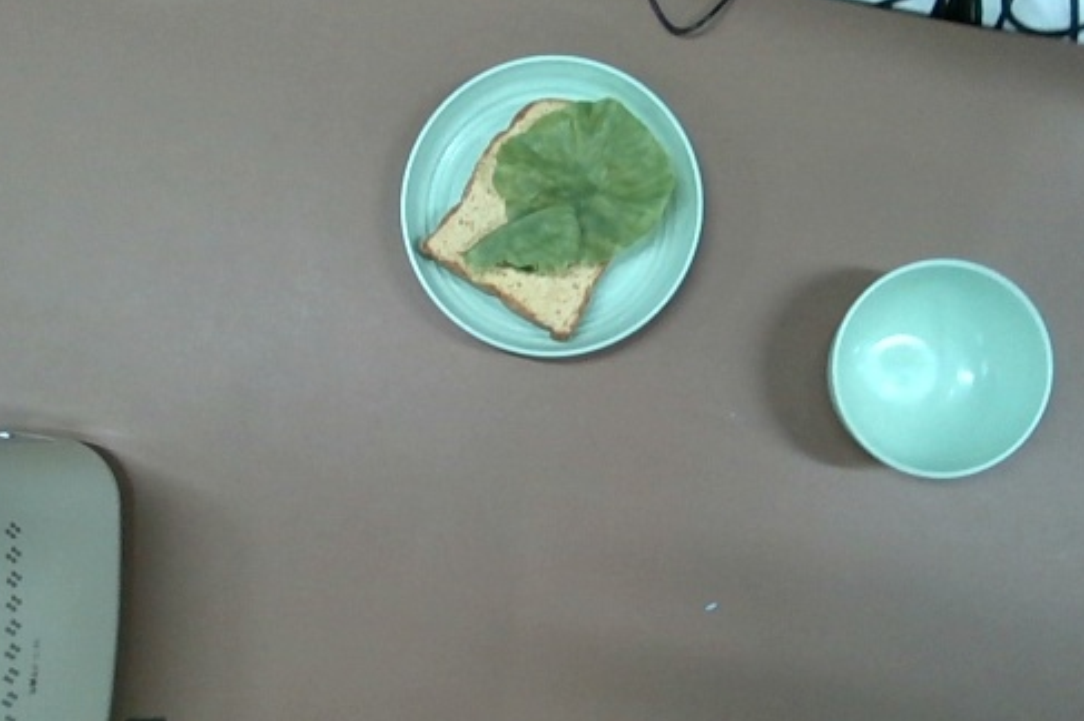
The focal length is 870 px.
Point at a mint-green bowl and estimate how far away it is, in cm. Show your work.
Position in the image: (940, 370)
Edge pixels: (863, 447), (1021, 289)
Span in the image = √((1021 − 863)² + (447 − 289)²) = 223 px
True span ≈ 13.5 cm
Distance = focal length × true span ÷ span in the image = 870 × 13.5 ÷ 223 = 52.7 cm
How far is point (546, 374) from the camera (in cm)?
59.4
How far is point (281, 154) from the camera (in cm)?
59.9
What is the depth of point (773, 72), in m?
0.584
